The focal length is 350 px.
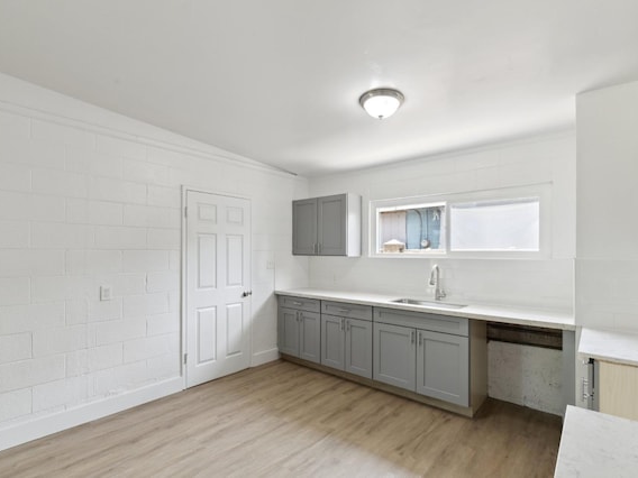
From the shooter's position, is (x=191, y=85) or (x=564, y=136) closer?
(x=191, y=85)

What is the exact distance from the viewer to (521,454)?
2.41 m

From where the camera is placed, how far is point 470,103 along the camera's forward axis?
8.45 feet

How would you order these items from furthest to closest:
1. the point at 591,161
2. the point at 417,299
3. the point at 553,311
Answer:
1. the point at 417,299
2. the point at 553,311
3. the point at 591,161

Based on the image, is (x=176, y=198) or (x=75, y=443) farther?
(x=176, y=198)

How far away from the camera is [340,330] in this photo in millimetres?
3770

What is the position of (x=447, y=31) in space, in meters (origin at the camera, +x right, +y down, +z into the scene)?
(0.67, -1.07, 1.80)

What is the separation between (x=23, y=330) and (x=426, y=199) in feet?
12.4

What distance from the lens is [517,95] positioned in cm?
244

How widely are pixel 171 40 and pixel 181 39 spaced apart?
0.06 m

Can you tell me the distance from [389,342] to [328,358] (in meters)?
0.82

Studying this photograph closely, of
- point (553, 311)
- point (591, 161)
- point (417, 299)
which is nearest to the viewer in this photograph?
point (591, 161)

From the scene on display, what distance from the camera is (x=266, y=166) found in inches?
172

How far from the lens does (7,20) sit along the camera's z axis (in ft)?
6.13

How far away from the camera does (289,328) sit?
14.2 ft

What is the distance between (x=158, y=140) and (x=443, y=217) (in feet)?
9.87

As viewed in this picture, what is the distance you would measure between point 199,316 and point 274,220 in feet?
5.05

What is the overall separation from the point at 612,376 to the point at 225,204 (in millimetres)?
3483

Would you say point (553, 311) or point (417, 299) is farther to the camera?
point (417, 299)

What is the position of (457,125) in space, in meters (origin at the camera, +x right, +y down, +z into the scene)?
(1.17, -0.96, 2.95)

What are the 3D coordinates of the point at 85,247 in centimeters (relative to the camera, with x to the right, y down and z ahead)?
(-190, 7, 282)

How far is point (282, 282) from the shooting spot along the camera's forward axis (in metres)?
4.58

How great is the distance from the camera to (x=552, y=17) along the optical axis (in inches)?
66.3
